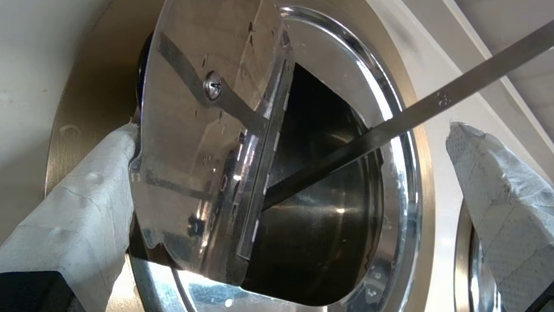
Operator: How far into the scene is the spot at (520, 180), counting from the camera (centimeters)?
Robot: 10.5cm
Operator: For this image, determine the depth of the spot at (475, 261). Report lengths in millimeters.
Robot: 385mm
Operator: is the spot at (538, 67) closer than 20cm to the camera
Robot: No
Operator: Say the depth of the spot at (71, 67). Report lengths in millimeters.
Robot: 154mm
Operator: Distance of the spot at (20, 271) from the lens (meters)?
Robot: 0.076m
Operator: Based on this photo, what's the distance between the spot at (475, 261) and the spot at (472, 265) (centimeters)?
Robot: 0.7cm
